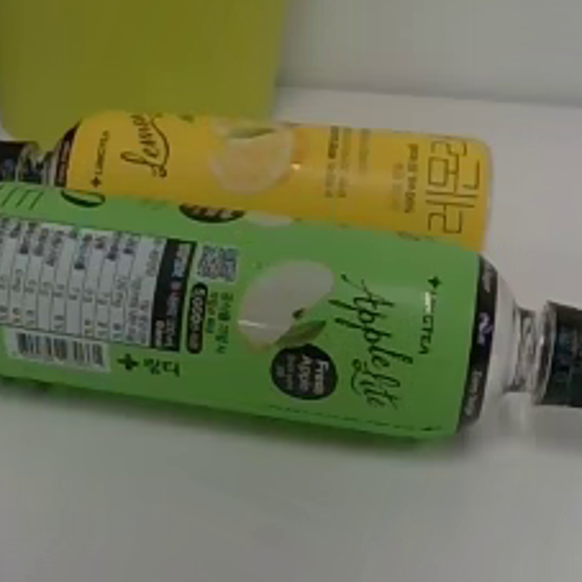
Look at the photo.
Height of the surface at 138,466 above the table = 0.0 centimeters.
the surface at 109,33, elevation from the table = 6.8 centimeters.
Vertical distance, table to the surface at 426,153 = 6.1 centimeters.
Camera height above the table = 18.4 centimeters.
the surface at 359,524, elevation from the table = 0.0 centimeters.
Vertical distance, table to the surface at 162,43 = 6.3 centimeters.
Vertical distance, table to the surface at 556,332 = 4.3 centimeters.
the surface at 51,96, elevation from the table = 3.1 centimeters.
